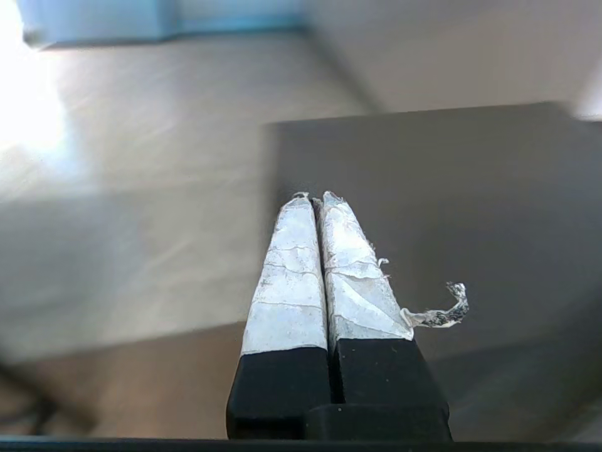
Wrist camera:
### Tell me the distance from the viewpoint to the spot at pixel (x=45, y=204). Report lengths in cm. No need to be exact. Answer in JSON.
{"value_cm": 116}

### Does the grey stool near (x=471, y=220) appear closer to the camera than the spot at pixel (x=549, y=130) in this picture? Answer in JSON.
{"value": true}

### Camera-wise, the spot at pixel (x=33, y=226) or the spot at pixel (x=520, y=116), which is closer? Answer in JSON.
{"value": "spot at pixel (x=520, y=116)"}

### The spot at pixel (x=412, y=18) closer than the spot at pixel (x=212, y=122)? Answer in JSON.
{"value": true}

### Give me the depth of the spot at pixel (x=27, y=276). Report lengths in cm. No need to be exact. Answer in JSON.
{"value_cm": 98}

